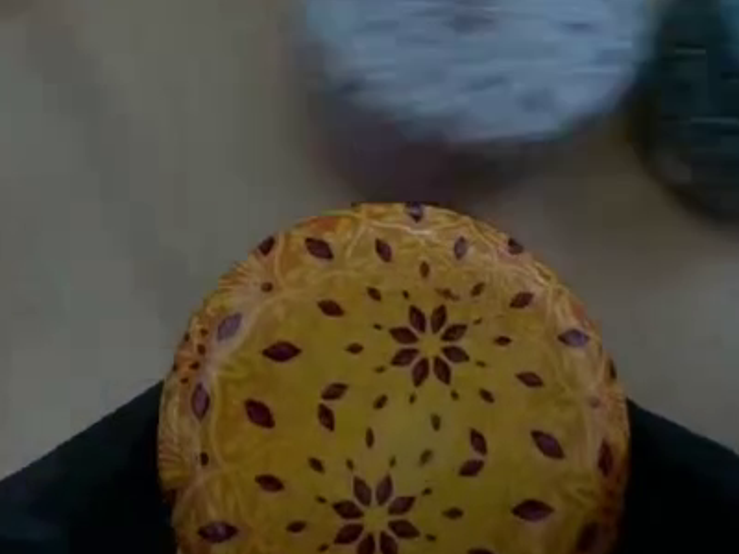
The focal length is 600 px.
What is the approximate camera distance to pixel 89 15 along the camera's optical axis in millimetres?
192

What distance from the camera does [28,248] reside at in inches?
6.56

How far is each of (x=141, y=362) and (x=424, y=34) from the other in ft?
0.372

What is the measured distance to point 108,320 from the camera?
16.5 cm

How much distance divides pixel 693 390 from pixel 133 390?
0.142m

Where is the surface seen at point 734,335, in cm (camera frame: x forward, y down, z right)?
(14.9, 1.4, 8.6)

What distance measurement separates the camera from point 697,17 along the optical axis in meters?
0.132

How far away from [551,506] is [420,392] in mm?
21

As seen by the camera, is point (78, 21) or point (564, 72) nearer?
point (564, 72)

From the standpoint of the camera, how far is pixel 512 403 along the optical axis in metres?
0.077

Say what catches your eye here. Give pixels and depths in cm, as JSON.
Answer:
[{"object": "orange tin", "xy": [390, 418], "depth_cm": 7.5}]

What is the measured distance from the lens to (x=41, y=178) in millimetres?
173

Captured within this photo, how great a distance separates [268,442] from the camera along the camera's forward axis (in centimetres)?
7.3

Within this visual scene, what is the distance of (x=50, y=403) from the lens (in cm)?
15.7

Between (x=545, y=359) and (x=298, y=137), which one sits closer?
(x=545, y=359)

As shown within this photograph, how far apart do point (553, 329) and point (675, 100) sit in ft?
0.285

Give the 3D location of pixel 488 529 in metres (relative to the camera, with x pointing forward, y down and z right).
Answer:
(0.073, 0.031, 0.014)
